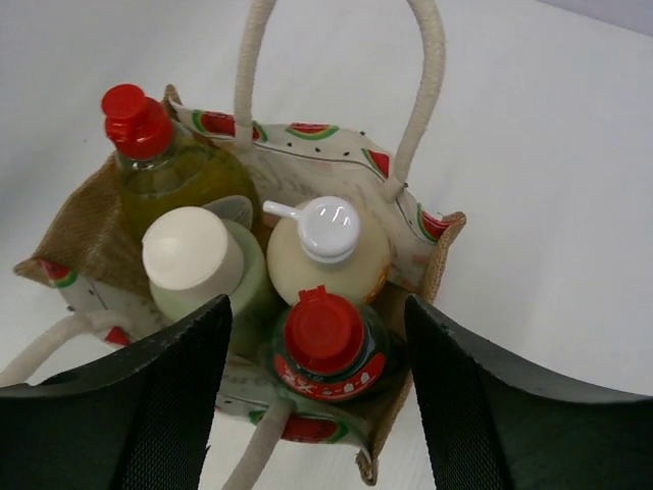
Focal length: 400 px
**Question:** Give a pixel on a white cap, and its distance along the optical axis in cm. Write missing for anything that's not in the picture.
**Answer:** (329, 245), 19cm

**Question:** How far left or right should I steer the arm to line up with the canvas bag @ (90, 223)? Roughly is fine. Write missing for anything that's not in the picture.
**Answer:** Left 13cm.

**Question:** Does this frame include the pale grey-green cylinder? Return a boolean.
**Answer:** True

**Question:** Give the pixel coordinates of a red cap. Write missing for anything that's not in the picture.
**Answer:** (324, 337)

